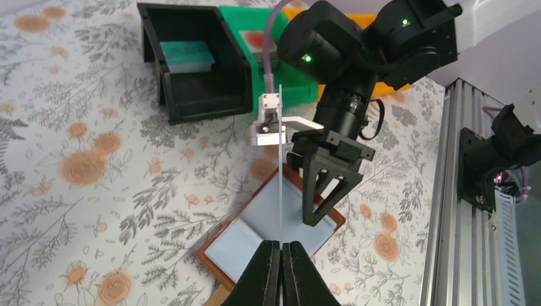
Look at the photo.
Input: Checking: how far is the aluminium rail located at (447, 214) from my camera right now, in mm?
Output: 472 mm
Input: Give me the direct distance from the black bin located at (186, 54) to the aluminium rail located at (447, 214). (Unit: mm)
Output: 502 mm
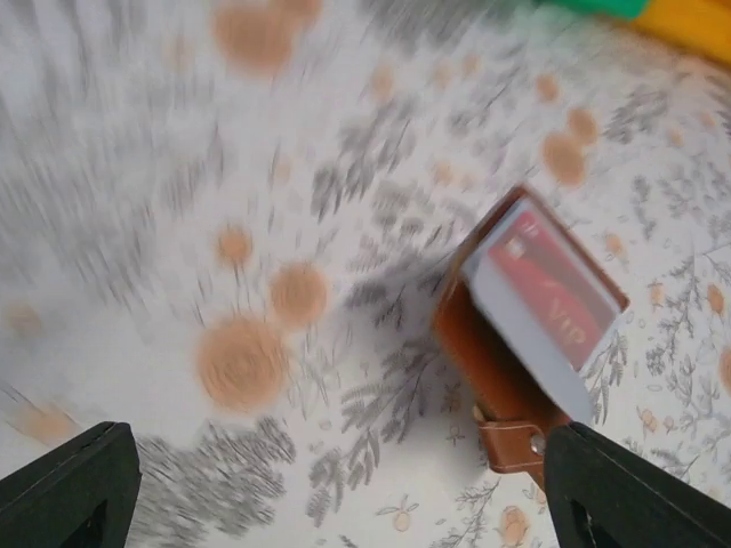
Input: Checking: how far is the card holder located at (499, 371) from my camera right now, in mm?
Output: 228 mm
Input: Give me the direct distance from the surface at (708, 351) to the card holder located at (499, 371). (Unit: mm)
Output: 230 mm
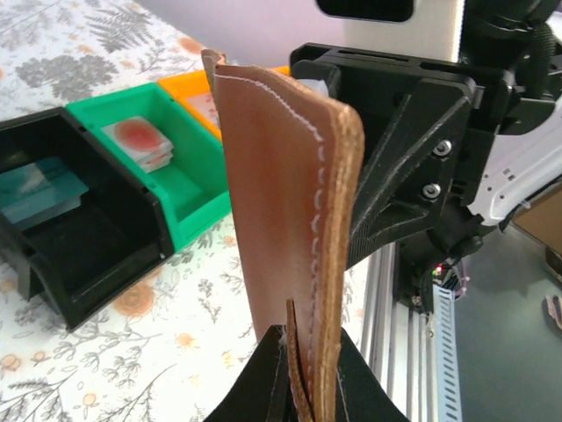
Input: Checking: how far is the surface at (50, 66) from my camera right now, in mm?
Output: 519 mm
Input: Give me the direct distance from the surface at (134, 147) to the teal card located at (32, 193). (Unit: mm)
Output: 115 mm
